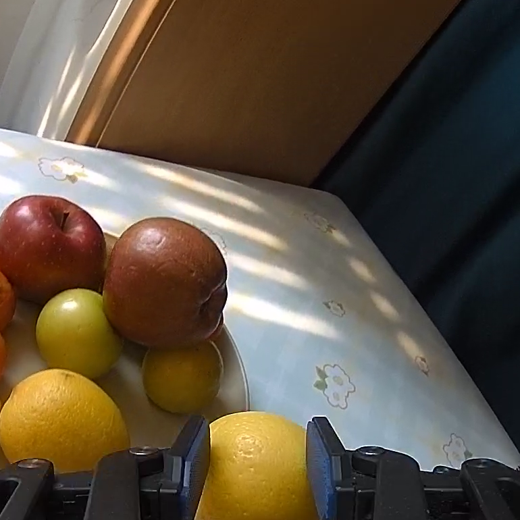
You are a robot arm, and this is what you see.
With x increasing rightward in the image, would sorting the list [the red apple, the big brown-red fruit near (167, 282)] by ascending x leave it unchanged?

Yes

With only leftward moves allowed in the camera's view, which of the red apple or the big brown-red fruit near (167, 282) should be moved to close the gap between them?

The big brown-red fruit

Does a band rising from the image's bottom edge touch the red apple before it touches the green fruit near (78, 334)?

No

